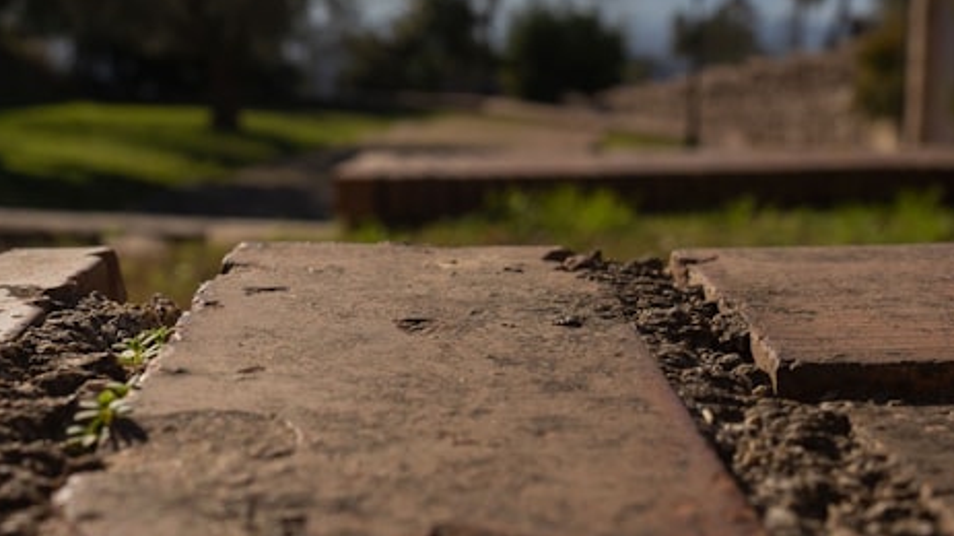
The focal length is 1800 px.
Operator: How far does the small green weed sprout at (116, 394) lie from the point of view of this shot, in metres? Roughly is fine. Number only.
Robot: 0.44
